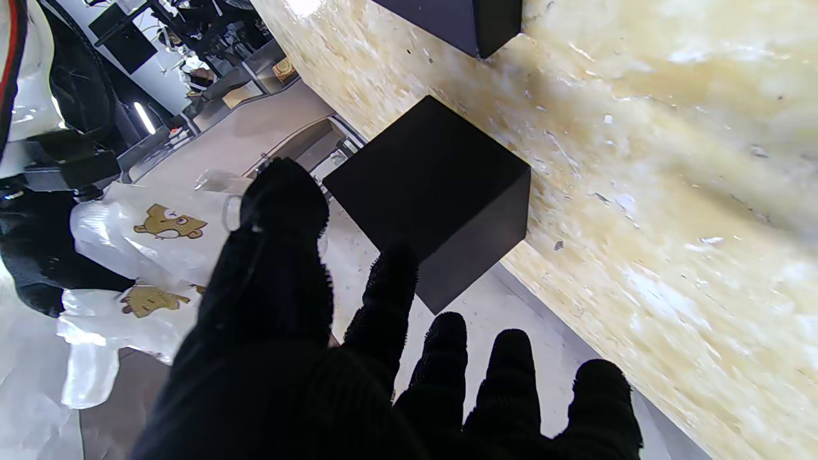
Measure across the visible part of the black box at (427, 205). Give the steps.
Actual size ≈ 14.6 cm
Opposite edges: (378, 248), (499, 144)
Size in pixels = √((499 - 378)² + (248 - 144)²) = 160 px
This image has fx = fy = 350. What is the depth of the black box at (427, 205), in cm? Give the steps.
Distance = focal length · actual size / size in pixels = 350 · 14.6 / 160 = 31.9 cm
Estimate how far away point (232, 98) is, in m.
1.096
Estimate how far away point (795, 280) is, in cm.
17.1
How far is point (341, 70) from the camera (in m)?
0.581
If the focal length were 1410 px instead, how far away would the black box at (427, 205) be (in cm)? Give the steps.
Distance = focal length · actual size / size in pixels = 1410 · 14.6 / 160 = 128.7 cm
